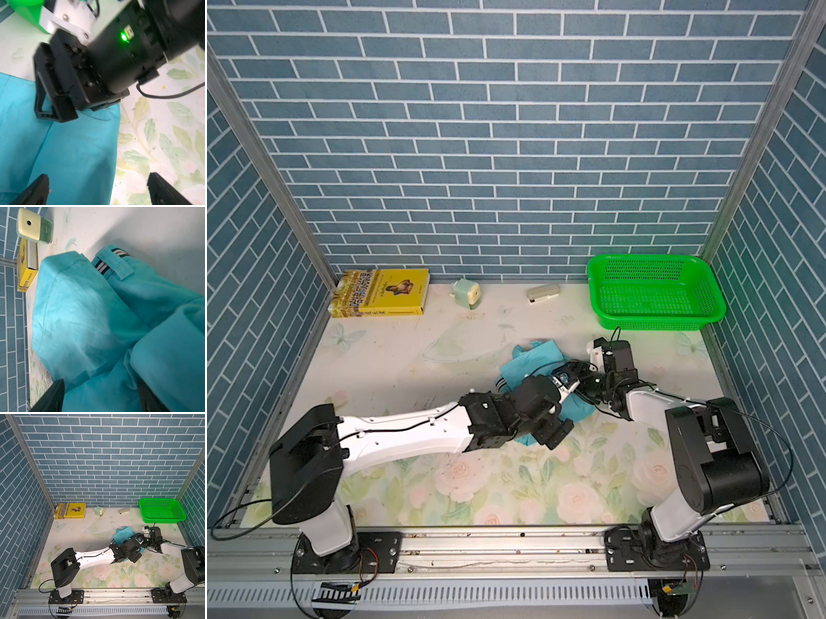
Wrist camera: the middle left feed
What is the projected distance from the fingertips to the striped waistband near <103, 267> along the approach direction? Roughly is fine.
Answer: about 7cm
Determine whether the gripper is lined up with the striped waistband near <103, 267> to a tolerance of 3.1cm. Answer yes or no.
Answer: no
